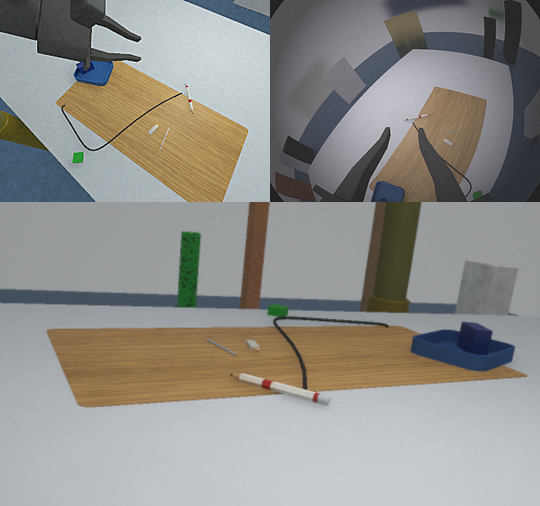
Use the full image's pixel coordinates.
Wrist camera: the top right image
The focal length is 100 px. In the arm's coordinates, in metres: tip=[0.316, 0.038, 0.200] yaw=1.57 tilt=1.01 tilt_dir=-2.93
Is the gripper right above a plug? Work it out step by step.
Plug: pixel (448, 142)
Spot straight below the gripper: (429, 156)
Offset right in the picture: about 0.073 m
Offset up in the picture: about 0.044 m
Picture right, in the arm's axes = (cos(yaw), sin(yaw)) = (cos(1.57), sin(1.57)) = (0.001, 1.000)
Picture up, in the arm's axes = (-sin(yaw), cos(yaw)) = (-1.000, 0.001)
Move = offset right * picture right + offset up * picture up = 0.073 * (0.001, 1.000) + 0.044 * (-1.000, 0.001) = (-0.044, 0.073) m
Goal = tip + move = (0.316, 0.038) + (-0.044, 0.073) = (0.272, 0.111) m
Distance to move = sqrt((-0.044)^2 + 0.073^2) = 0.085 m
Lined up (within 0.02 m)? 0.085 >= 0.02, so no
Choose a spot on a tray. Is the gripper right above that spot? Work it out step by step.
Tray: pixel (387, 192)
Spot straight below the gripper: (429, 156)
Offset right in the picture: about -0.165 m
Offset up in the picture: about -0.162 m
Picture right, in the arm's axes = (cos(yaw), sin(yaw)) = (cos(1.57), sin(1.57)) = (0.001, 1.000)
Picture up, in the arm's axes = (-sin(yaw), cos(yaw)) = (-1.000, 0.001)
Move = offset right * picture right + offset up * picture up = -0.165 * (0.001, 1.000) + (-0.162) * (-1.000, 0.001) = (0.162, -0.165) m
Goal = tip + move = (0.316, 0.038) + (0.162, -0.165) = (0.478, -0.127) m
Distance to move = sqrt(0.162^2 + (-0.165)^2) = 0.231 m
Lined up (within 0.02 m)? 0.231 >= 0.02, so no
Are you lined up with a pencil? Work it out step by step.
Pencil: pixel (416, 117)
Spot straight below the gripper: (429, 156)
Offset right in the picture: about -0.045 m
Offset up in the picture: about 0.176 m
Picture right, in the arm's axes = (cos(yaw), sin(yaw)) = (cos(1.57), sin(1.57)) = (0.001, 1.000)
Picture up, in the arm's axes = (-sin(yaw), cos(yaw)) = (-1.000, 0.001)
Move = offset right * picture right + offset up * picture up = -0.045 * (0.001, 1.000) + 0.176 * (-1.000, 0.001) = (-0.176, -0.045) m
Goal = tip + move = (0.316, 0.038) + (-0.176, -0.045) = (0.140, -0.007) m
Distance to move = sqrt((-0.176)^2 + (-0.045)^2) = 0.182 m
Lined up (within 0.02 m)? 0.182 >= 0.02, so no
